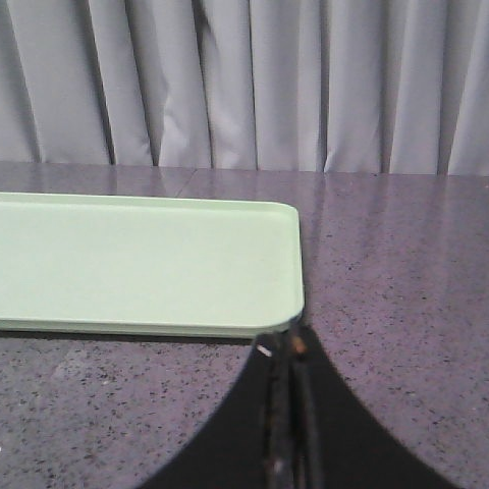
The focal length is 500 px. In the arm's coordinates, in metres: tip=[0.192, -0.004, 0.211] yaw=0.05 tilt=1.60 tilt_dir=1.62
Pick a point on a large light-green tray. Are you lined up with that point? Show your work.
Large light-green tray: at (122, 260)
Going straight down, the gripper lands: below the picture
Offset right in the picture ≈ -0.137 m
Offset up in the picture ≈ 0.289 m
Picture right, in the arm's axes = (cos(yaw), sin(yaw)) = (cos(0.05), sin(0.05)) = (0.999, 0.050)
Picture up, in the arm's axes = (-sin(yaw), cos(yaw)) = (-0.050, 0.999)
Move = offset right × picture right + offset up × picture up = -0.137 × (0.999, 0.050) + 0.289 × (-0.050, 0.999) = (-0.151, 0.282) m
Target = tip + move = (0.192, -0.004) + (-0.151, 0.282) = (0.041, 0.278) m
Length of the move = √((-0.151)² + 0.282²) = 0.320 m
Lined up (within 0.02 m)? 0.320 ≥ 0.02, so no
